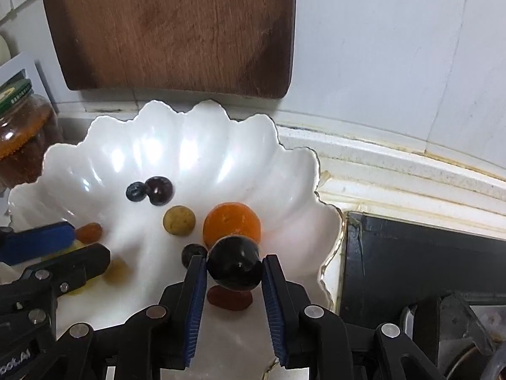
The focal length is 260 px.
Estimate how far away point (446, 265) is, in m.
0.18
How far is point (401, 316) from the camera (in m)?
0.16
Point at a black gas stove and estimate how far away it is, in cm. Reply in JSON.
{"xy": [404, 280], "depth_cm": 18.1}
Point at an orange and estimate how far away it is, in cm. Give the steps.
Pixel: (228, 219)
Endpoints: (203, 227), (259, 221)
Apparent size = √((259 - 203)² + (227 - 221)²) = 56 px
Physical size ≈ 4.3 cm
Distance = focal length · physical size / apparent size = 260 · 4.3 / 56 = 20.0 cm
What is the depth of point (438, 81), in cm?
16.5
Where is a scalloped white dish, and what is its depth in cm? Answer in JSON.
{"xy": [214, 158], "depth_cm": 26.2}
